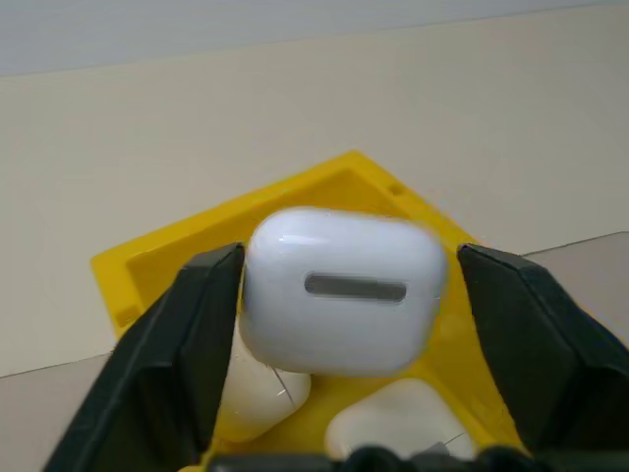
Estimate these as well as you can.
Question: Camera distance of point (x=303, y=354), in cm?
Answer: Roughly 9.4 cm.

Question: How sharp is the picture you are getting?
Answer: Slightly soft and blurry

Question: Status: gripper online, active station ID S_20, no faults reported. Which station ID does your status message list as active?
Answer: The active station ID is S_20.

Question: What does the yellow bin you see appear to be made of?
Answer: Plastic

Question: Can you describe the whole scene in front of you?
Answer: A glossy white rounded object with a grey slot is between my two dark gripper fingers. Below it is a yellow bin holding more smooth white objects, including one that looks like a computer mouse. The bin rests on a pale surface.

